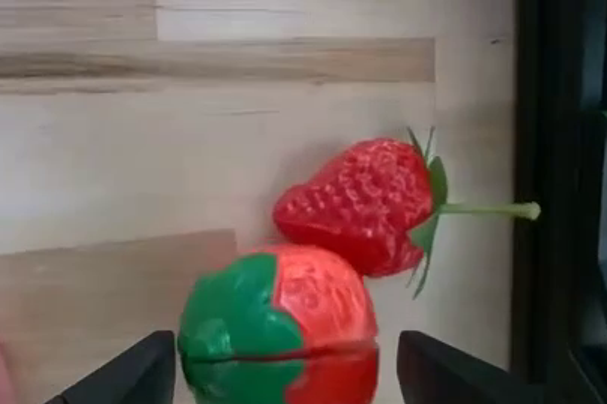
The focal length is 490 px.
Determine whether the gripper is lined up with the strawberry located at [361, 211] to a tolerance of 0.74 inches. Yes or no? no
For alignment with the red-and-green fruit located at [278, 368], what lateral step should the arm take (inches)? left by 0.2 inches
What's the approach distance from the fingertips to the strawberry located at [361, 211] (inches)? 0.2 inches
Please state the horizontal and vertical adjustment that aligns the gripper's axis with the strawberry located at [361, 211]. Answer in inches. right by 0.5 inches, up by 1.2 inches
